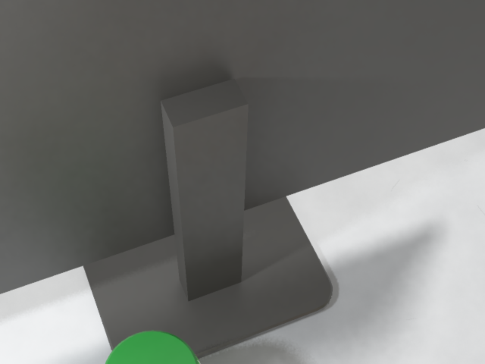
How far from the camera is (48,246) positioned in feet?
2.06

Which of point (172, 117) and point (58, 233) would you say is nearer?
point (172, 117)

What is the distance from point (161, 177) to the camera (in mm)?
614

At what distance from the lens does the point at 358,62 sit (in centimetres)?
59.6

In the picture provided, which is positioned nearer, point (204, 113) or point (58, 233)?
point (204, 113)

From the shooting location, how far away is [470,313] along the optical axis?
0.76 metres

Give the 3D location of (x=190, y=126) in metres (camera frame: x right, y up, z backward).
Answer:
(-0.035, 0.038, -0.531)

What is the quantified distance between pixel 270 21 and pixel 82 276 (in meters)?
0.37

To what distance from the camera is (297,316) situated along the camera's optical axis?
742 mm

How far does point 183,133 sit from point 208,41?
6.6 centimetres

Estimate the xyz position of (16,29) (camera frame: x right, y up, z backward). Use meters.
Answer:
(-0.128, 0.086, -0.441)

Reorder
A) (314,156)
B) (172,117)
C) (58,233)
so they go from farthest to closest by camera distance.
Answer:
(314,156) → (58,233) → (172,117)

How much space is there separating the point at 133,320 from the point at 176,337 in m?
0.13

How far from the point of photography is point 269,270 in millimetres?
769

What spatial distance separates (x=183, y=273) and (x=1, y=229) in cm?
18.7

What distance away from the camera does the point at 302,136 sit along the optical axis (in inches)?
25.47

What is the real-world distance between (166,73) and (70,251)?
203 millimetres

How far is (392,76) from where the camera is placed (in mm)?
629

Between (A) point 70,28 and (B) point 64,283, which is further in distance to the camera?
(B) point 64,283

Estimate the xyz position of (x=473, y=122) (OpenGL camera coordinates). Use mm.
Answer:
(221, 57, -746)

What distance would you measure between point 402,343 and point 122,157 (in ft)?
1.11

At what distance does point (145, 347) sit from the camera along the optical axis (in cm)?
61.0

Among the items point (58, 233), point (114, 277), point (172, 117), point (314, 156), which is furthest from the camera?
point (114, 277)
